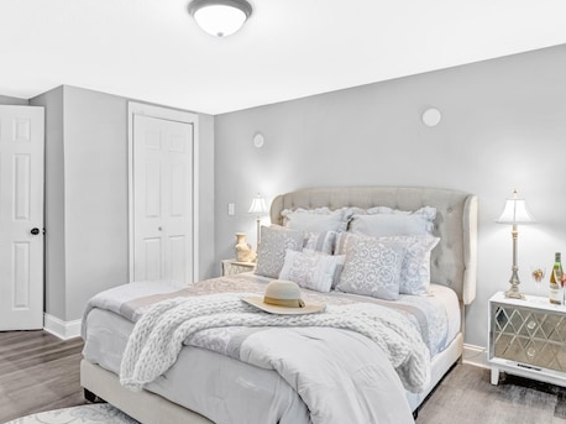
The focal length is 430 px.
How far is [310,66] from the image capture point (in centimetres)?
343

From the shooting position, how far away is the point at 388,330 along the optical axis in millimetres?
2112

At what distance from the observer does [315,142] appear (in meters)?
4.35

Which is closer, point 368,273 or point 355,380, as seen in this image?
point 355,380

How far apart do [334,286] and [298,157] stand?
1.76m

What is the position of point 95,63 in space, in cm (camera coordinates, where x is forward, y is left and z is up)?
(322, 146, 115)

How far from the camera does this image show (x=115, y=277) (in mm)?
4196

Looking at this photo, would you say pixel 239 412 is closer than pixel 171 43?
Yes

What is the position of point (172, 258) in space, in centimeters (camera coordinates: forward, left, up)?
(481, 128, -54)

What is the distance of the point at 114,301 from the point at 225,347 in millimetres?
1003

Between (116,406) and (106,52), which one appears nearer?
(116,406)

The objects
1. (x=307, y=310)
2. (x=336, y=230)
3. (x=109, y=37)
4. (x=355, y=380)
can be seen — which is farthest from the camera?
(x=336, y=230)

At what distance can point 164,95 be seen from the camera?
4247 millimetres

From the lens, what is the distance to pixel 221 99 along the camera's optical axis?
4465 millimetres

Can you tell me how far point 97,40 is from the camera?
2781 millimetres

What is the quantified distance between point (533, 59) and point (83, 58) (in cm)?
327

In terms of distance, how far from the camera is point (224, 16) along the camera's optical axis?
90.4 inches

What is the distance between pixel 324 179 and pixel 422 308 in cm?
187

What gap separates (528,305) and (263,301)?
71.6 inches

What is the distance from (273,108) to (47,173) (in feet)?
7.95

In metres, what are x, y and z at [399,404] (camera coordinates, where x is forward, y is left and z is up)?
(1.83, -0.49, -0.82)

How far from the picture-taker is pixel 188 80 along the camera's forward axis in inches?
148

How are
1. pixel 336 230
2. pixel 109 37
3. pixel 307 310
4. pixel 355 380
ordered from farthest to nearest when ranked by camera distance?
pixel 336 230 → pixel 109 37 → pixel 307 310 → pixel 355 380
